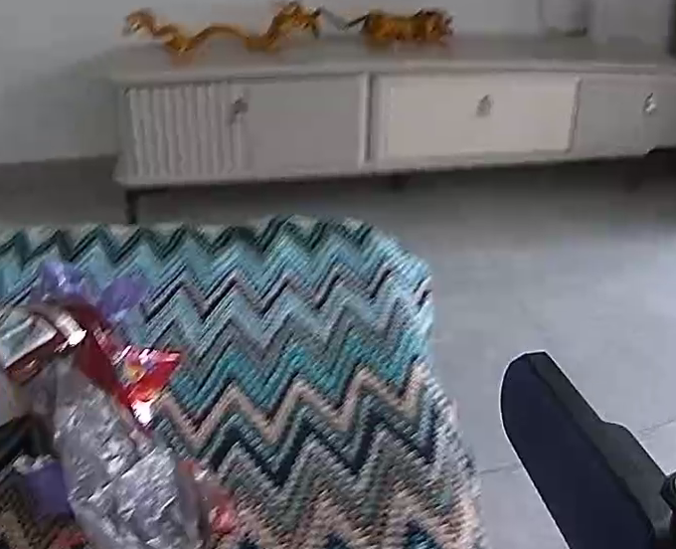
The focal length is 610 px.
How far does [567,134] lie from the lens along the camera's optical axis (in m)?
1.610

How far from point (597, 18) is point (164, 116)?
4.521 feet

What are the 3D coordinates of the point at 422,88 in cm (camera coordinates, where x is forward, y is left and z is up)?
(145.5, -21.7, 45.2)

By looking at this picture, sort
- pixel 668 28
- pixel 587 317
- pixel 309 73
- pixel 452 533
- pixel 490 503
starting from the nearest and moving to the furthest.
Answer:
pixel 452 533, pixel 490 503, pixel 587 317, pixel 309 73, pixel 668 28

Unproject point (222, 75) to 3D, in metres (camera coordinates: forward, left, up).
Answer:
(1.338, 0.262, 0.457)

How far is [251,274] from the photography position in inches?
20.08

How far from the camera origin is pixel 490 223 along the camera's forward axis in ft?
5.155

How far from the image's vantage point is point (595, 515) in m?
0.085

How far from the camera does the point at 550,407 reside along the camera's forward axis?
0.102 meters

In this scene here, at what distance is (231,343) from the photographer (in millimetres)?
435

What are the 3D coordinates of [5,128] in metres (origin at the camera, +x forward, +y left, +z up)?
(1.569, 0.971, 0.409)

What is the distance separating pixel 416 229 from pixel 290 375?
3.805ft

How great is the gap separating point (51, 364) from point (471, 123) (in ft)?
4.581

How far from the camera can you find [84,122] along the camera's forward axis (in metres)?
1.599

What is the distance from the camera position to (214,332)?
446 millimetres

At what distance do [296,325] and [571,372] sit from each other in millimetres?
816

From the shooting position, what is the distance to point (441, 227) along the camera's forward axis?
155.0cm

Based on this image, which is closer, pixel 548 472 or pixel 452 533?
pixel 548 472

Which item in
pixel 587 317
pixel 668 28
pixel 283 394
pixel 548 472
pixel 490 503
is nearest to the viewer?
pixel 548 472

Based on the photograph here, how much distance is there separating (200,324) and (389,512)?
0.210 meters

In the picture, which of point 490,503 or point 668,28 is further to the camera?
point 668,28

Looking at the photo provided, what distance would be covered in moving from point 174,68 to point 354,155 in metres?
0.495

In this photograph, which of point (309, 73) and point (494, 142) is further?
point (494, 142)
